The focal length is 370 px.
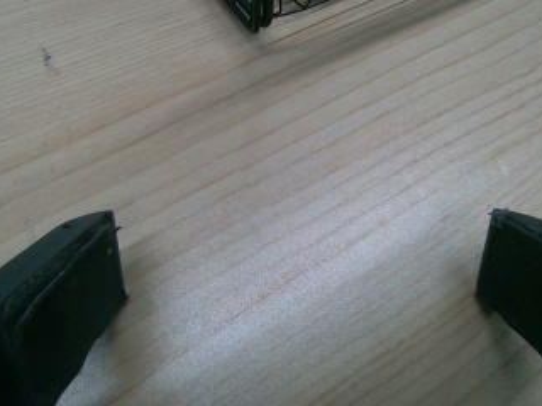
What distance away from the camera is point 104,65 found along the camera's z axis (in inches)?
5.20

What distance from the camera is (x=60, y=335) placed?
0.205 feet

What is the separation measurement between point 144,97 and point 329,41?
0.232 feet

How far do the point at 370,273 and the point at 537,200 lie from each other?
5.7 centimetres

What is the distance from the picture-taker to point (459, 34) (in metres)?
0.14

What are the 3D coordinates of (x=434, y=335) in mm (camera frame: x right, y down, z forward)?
(41, 33, 93)

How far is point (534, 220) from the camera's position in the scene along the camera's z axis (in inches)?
3.00

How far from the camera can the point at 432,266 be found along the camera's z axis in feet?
0.33

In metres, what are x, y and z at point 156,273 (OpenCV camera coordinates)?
(-0.031, 0.019, 0.099)

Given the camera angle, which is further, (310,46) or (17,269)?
(310,46)

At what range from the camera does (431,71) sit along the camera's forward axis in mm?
132

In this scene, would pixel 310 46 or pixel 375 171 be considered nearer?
pixel 375 171

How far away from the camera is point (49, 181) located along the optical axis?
0.364 ft

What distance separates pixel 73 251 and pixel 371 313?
0.234 ft

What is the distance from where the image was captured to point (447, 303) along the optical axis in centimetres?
9.7

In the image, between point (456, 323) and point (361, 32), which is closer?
point (456, 323)

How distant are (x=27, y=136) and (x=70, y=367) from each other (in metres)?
0.09
